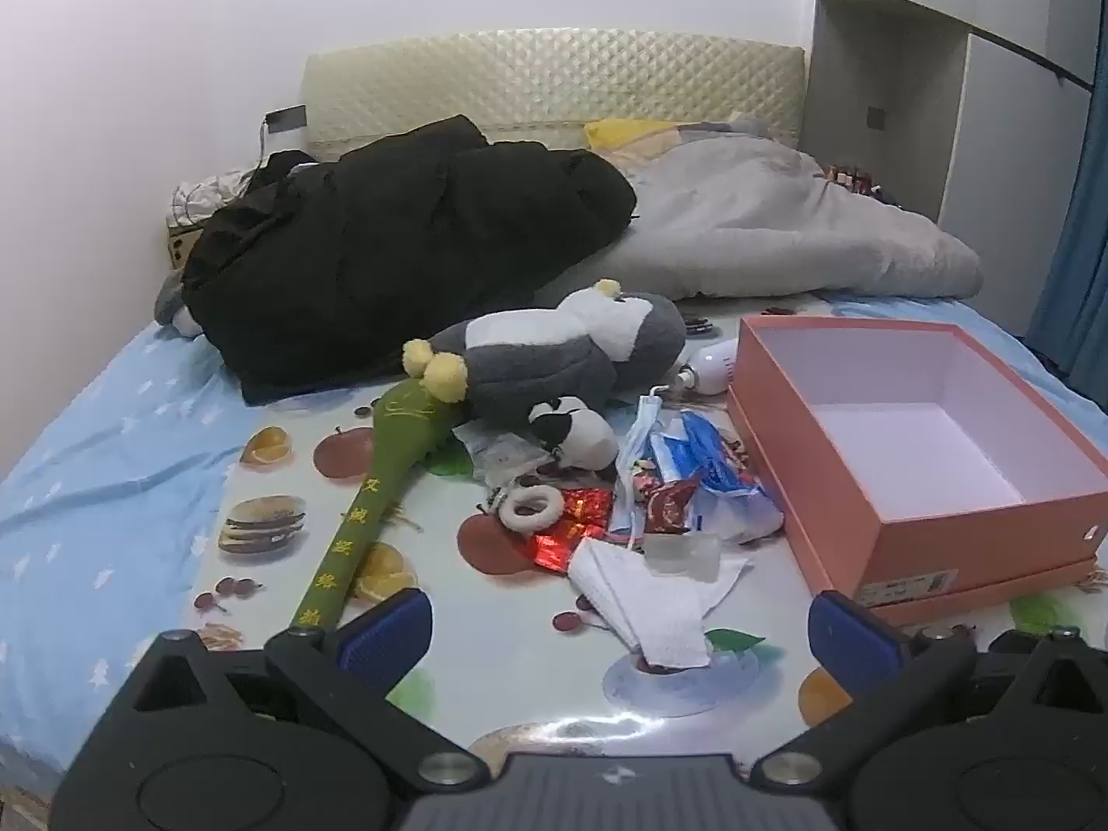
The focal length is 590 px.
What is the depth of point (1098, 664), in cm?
6.7
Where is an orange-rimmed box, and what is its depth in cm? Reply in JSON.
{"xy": [931, 489], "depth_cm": 57.1}
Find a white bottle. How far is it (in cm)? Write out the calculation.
Position in the image: (706, 373)
Edges: (703, 394), (704, 347)
Size in pixels = √((704 − 703)² + (394 − 347)²) = 47 px
Physical size ≈ 5.8 cm
Depth = focal length × physical size ÷ size in pixels = 590 × 5.8 ÷ 47 = 72.8 cm
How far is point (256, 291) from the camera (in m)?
0.626
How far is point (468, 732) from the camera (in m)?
0.351
